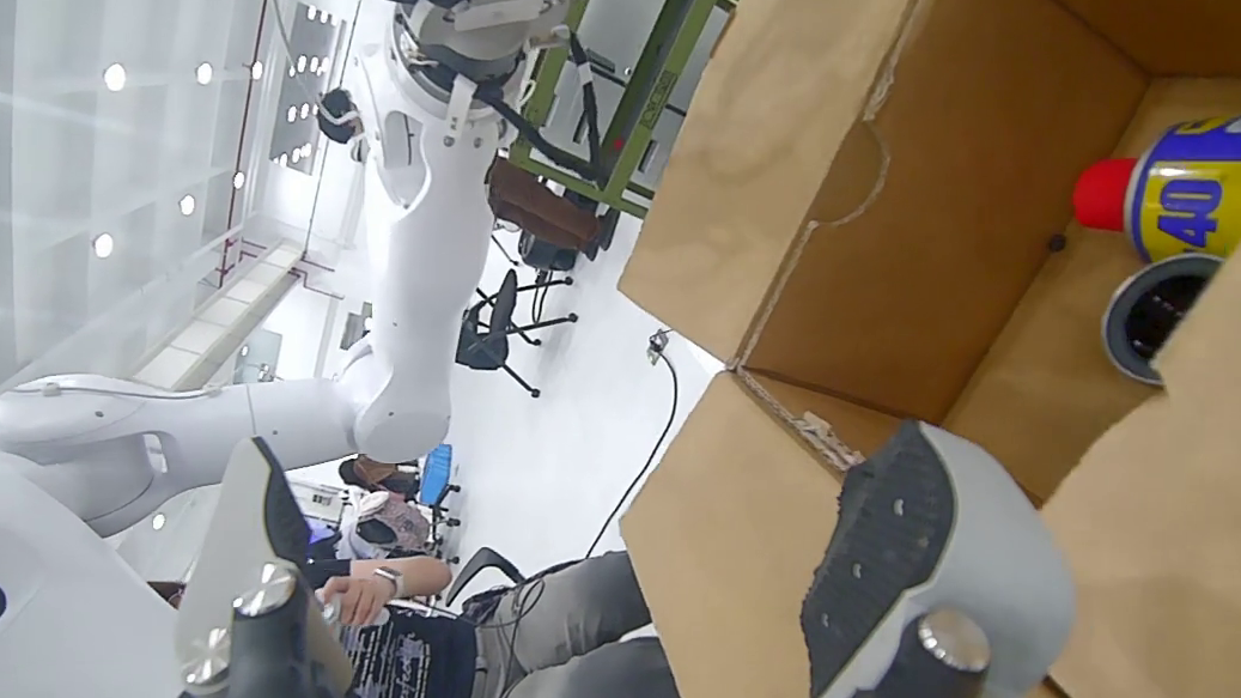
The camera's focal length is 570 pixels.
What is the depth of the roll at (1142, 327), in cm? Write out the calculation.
Real size ≈ 4.6 cm
Edge pixels: (1121, 370), (1178, 258)
Size in pixels = √((1178 − 1121)² + (370 − 258)²) = 126 px
Distance = focal length × real size / size in pixels = 570 × 4.6 / 126 = 20.8 cm
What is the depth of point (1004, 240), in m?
0.31
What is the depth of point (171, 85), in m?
4.83
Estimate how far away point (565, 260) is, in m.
3.40
